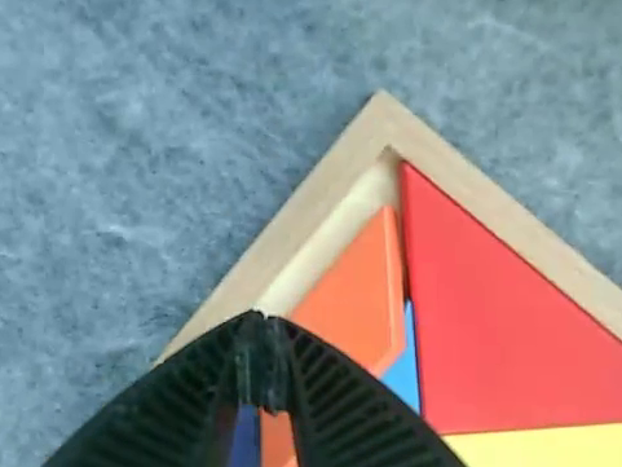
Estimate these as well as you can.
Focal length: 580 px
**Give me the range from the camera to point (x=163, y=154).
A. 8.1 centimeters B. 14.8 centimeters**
B. 14.8 centimeters

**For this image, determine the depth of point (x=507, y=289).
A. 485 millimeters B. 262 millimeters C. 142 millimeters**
C. 142 millimeters

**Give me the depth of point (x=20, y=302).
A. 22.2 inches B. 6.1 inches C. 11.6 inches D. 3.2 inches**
B. 6.1 inches

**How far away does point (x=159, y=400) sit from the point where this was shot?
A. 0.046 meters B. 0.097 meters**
B. 0.097 meters

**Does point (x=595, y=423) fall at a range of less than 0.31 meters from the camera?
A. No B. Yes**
B. Yes

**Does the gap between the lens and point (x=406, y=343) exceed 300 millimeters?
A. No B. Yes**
A. No

